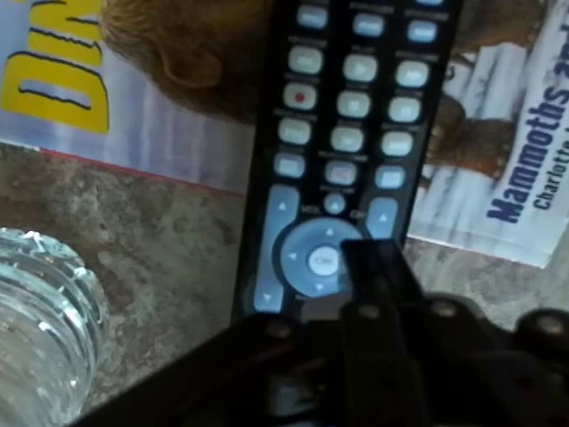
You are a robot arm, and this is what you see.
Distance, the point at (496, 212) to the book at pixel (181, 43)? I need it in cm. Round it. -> about 11 centimetres
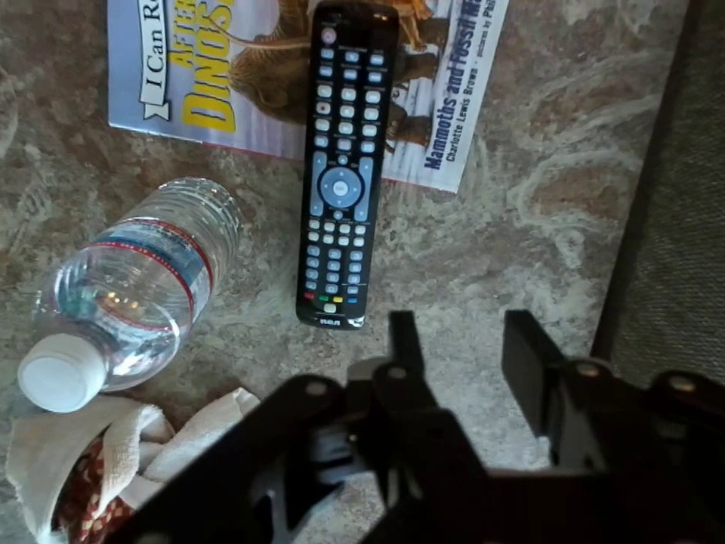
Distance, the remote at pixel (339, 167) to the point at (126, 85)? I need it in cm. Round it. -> about 15 centimetres
